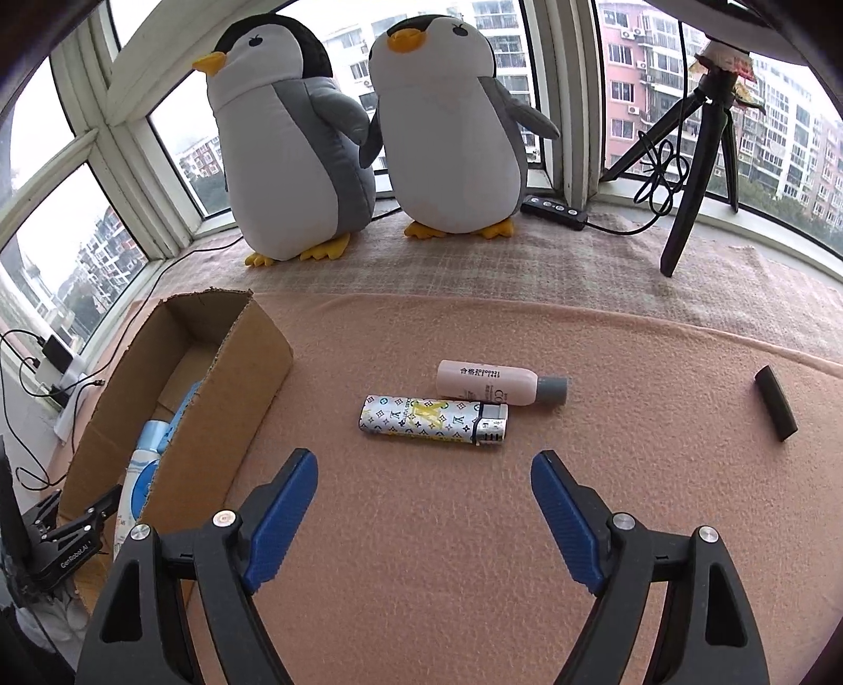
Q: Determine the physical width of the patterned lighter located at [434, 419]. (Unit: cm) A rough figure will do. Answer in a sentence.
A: To fit around the patterned lighter located at [434, 419], the fingers should spread 2 cm.
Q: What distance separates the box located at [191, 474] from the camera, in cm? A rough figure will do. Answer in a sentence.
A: Relative to the camera, the box located at [191, 474] sits at a depth of 15 cm.
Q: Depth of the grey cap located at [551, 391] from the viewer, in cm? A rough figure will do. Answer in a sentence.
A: Measured from the camera, the grey cap located at [551, 391] is 16 cm away.
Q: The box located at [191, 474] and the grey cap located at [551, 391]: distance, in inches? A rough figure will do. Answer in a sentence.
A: A straight line from the box located at [191, 474] to the grey cap located at [551, 391] would be 8 in long.
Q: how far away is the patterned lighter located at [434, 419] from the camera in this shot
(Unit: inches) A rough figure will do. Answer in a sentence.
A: In this image, the depth of the patterned lighter located at [434, 419] is roughly 7 in.
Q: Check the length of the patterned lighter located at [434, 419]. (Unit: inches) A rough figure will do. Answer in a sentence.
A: The estimated length of the patterned lighter located at [434, 419] is 3 in.
